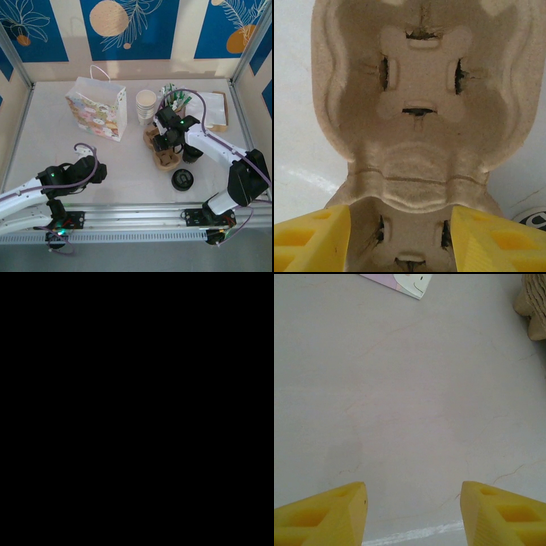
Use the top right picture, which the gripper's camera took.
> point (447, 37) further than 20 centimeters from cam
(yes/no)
no
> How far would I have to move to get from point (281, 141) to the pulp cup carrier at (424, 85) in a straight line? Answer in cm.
14.6 centimeters
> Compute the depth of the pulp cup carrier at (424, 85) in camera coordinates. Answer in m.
0.130 meters
